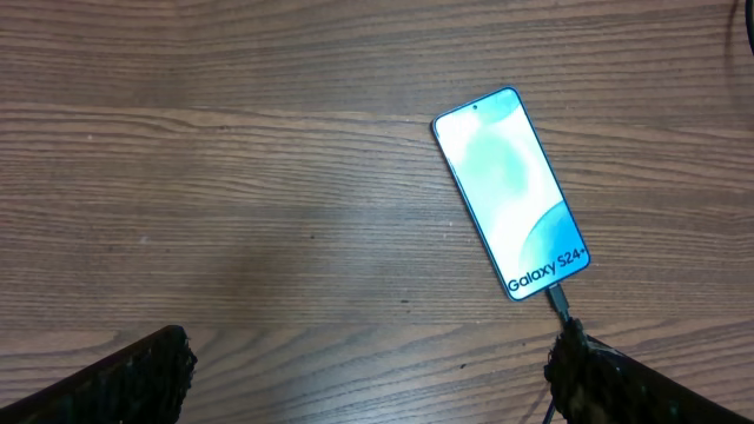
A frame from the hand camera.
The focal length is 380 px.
1. Along the approach vector, what's the offset from the TCP to the phone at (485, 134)?
0.223 m
2. Compute the lateral displacement of the phone from the center of the fingertips.
0.084 m right
